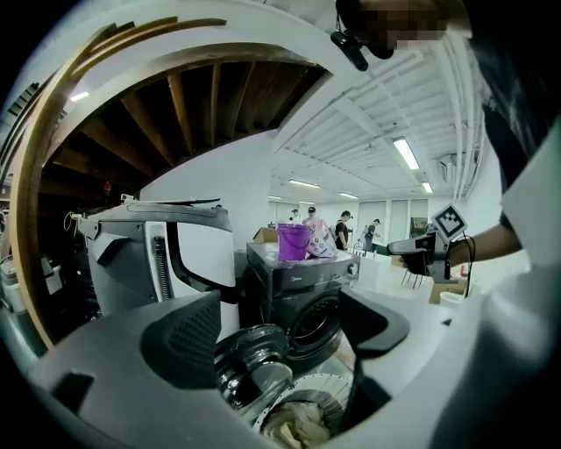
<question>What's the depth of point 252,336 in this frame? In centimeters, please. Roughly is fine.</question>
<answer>About 33 cm.</answer>
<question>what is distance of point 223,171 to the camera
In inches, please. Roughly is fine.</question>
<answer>I'd say 64 in.</answer>
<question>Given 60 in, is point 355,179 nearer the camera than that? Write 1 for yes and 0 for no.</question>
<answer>0</answer>
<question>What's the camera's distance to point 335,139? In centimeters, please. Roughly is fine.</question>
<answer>212 cm, roughly.</answer>
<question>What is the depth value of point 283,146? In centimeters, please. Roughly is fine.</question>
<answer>Looks like 215 cm.</answer>
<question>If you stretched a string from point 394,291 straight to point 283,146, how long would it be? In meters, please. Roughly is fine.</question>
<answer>Approximately 3.71 m.</answer>
